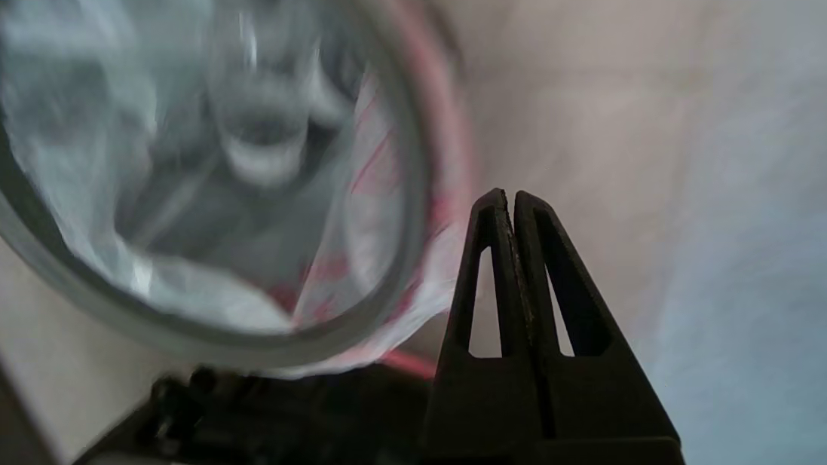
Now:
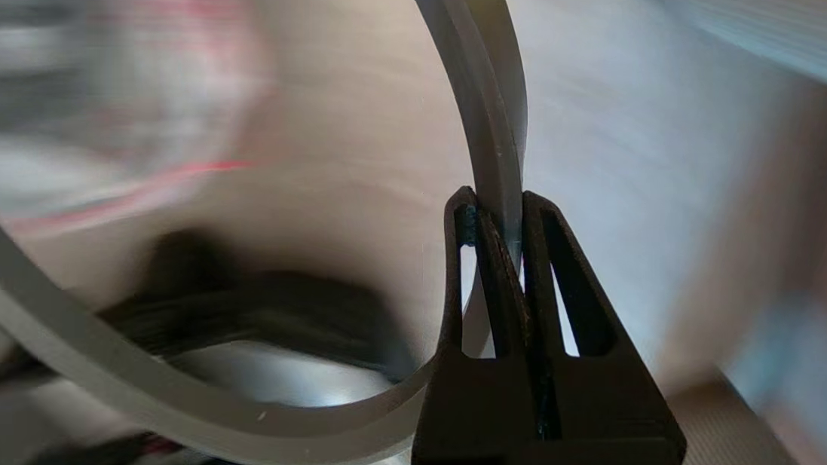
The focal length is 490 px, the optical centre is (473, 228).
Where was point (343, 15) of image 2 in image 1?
[554, 156]
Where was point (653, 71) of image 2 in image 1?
out of view
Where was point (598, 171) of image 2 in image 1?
[787, 384]
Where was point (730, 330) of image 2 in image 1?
out of view
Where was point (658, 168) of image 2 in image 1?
out of view
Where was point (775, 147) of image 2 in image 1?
out of view
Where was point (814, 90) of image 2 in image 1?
out of view
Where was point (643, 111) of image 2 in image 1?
out of view
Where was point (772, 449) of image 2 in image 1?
out of view
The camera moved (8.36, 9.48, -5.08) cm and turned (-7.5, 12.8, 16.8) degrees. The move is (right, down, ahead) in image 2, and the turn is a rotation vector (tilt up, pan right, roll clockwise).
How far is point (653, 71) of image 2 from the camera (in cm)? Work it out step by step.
Same point in image 1: out of view, so can't triangulate
Estimated depth ≈ 66.4 cm
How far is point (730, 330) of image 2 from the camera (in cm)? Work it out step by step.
Same point in image 1: out of view, so can't triangulate
Estimated depth ≈ 100.7 cm
